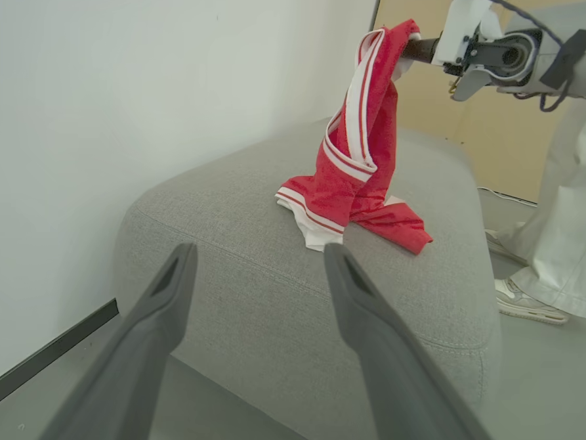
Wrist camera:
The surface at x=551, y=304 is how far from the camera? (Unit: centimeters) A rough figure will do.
84 centimetres or so.
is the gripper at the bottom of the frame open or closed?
It's open, with a clear gap between the two fingers.
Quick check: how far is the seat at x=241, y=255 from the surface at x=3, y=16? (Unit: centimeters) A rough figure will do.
It's about 39 centimetres.
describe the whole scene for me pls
A red and white garment is held up by another robot arm at the upper right, with its lower part resting on a grey fabric-covered piece of furniture. There's a pale wall on the left, and someone in light trousers and light shoes is partly visible on the right. Two dark gripper fingers show at the bottom of the frame.
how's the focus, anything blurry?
The garment and grey fabric look reasonably sharp, but the near gripper fingers are blurry.
